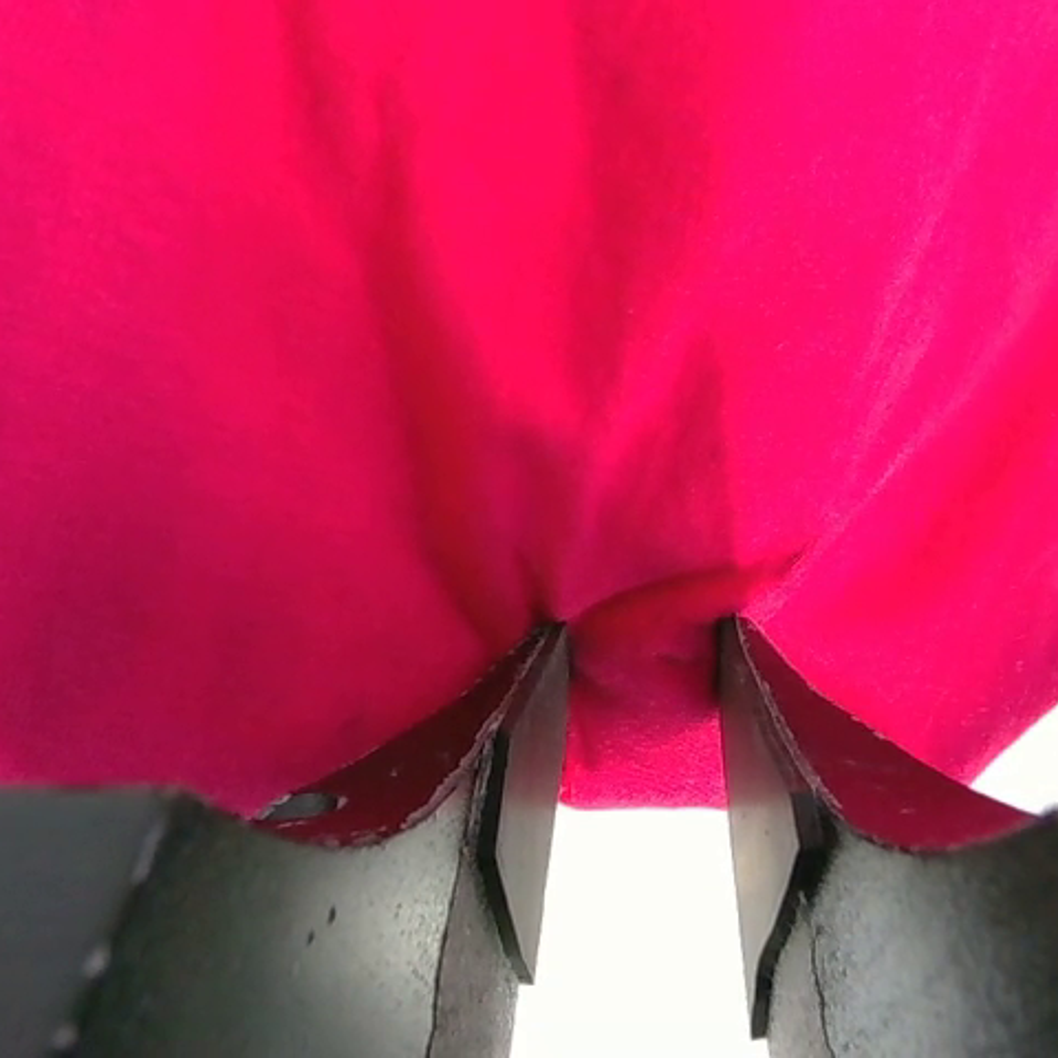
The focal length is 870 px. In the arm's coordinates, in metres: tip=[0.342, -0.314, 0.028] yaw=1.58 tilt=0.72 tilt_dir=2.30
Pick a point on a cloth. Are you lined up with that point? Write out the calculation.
Cloth: at (375, 336)
Going straight down, the gripper lands at: (635, 640)
Offset right in the picture ≈ -0.035 m
Offset up in the picture ≈ 0.056 m
Picture right, in the arm's axes = (cos(yaw), sin(yaw)) = (cos(1.58), sin(1.58)) = (-0.009, 1.000)
Picture up, in the arm's axes = (-sin(yaw), cos(yaw)) = (-1.000, -0.009)
Move = offset right × picture right + offset up × picture up = -0.035 × (-0.009, 1.000) + 0.056 × (-1.000, -0.009) = (-0.056, -0.036) m
New position = tip + move = (0.342, -0.314) + (-0.056, -0.036) = (0.286, -0.350) m
Length of the move = √((-0.056)² + (-0.036)²) = 0.067 m
Lined up (within 0.02 m)? 0.067 ≥ 0.02, so no
